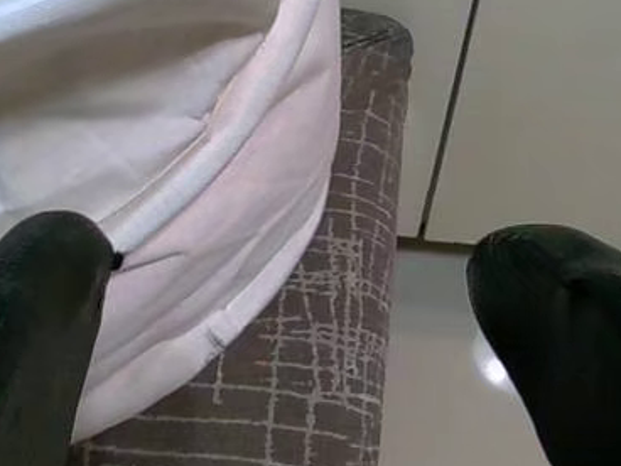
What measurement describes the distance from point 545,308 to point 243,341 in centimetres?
27.6

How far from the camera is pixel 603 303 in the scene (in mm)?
76

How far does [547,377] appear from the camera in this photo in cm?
8.8

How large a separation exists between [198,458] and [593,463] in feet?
0.881

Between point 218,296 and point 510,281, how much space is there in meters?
0.245

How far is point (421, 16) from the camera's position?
555 millimetres

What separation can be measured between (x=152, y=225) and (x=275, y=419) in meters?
0.140

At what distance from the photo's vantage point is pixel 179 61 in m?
0.201

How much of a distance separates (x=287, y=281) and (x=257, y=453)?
9.6 centimetres

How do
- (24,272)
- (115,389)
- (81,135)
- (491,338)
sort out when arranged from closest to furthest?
(24,272) → (491,338) → (81,135) → (115,389)

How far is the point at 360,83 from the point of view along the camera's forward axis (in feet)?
1.719

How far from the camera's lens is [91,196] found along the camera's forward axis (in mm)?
210

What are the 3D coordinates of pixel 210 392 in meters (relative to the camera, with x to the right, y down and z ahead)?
(-0.050, 0.079, 0.335)

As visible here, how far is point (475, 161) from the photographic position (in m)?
0.678

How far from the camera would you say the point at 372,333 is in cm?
37.7

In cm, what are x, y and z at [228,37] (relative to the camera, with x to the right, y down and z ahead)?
(-2.6, -6.1, 21.1)

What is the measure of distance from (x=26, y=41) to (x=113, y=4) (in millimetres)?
22

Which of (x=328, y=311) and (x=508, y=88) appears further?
(x=508, y=88)

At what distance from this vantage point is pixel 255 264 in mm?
340

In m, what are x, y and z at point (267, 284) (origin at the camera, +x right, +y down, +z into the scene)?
(-0.023, 0.027, 0.359)

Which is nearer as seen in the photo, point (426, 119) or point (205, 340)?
point (205, 340)

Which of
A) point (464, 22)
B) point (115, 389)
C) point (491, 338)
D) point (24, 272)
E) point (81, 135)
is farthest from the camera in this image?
point (464, 22)
